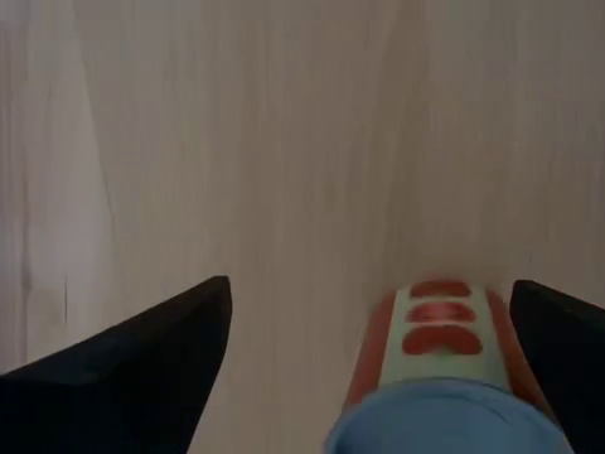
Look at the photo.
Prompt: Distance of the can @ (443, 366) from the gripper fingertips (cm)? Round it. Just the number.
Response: 2

